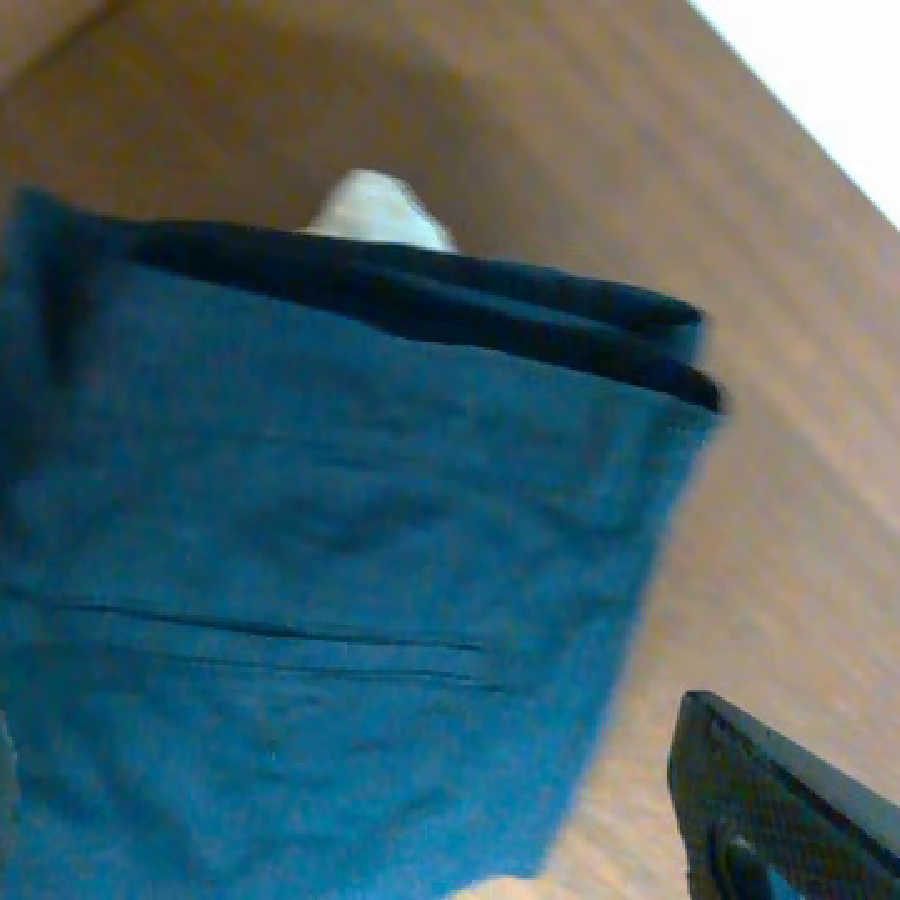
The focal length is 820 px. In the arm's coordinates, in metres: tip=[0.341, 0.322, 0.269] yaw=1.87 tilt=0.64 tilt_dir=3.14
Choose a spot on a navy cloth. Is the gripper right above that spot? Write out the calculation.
Navy cloth: pixel (206, 623)
Going straight down, the gripper lands at: (231, 631)
Error right in the image ≈ -0.008 m
Error up in the image ≈ 0.002 m
Image right, in the arm's axes = (cos(yaw), sin(yaw)) = (cos(1.87), sin(1.87)) = (-0.295, 0.956)
Image up, in the arm's axes = (-sin(yaw), cos(yaw)) = (-0.956, -0.295)
Move = error right × image right + error up × image up = -0.008 × (-0.295, 0.956) + 0.002 × (-0.956, -0.295) = (0.000, -0.008) m
New position = tip + move = (0.341, 0.322) + (0.000, -0.008) = (0.341, 0.314) m
Length of the move = √(0.000² + (-0.008)²) = 0.008 m
Lined up (within 0.02 m)? 0.008 < 0.02, so yes
